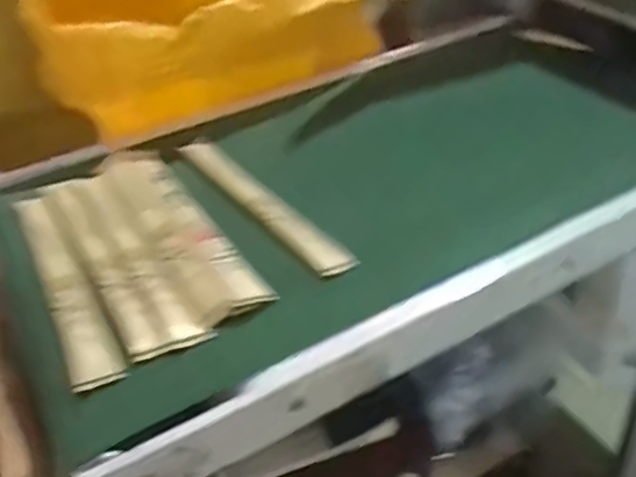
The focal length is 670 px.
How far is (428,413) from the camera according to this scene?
0.663m

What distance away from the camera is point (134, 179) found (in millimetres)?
693

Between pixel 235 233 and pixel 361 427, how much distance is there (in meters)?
0.212

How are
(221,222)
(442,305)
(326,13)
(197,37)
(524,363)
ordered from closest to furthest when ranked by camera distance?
(442,305) → (221,222) → (524,363) → (197,37) → (326,13)

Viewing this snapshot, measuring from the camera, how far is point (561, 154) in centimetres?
74.6

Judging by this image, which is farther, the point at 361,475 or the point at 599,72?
the point at 599,72

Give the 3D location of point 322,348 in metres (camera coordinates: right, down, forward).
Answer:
(0.004, 0.079, 0.479)

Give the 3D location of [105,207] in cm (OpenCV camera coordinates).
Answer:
(-20.0, -2.8, 65.8)

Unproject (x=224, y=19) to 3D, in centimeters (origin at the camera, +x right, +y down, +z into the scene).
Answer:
(-10.2, -24.3, 77.9)

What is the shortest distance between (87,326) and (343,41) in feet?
1.782

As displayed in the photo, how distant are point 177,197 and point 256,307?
187 millimetres

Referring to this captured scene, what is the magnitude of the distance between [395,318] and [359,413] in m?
0.148

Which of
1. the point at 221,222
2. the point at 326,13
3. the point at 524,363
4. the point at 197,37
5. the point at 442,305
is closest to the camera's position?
the point at 442,305

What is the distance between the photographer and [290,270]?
1.932 feet

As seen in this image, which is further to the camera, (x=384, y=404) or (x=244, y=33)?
(x=244, y=33)

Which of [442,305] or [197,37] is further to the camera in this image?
[197,37]

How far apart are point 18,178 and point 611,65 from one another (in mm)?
746

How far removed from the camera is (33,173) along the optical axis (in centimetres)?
75.4

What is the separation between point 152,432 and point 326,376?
4.81 inches

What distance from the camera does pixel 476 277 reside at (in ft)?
1.731

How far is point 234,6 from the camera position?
2.538 ft

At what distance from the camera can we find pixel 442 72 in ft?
3.091

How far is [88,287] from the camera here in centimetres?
57.3
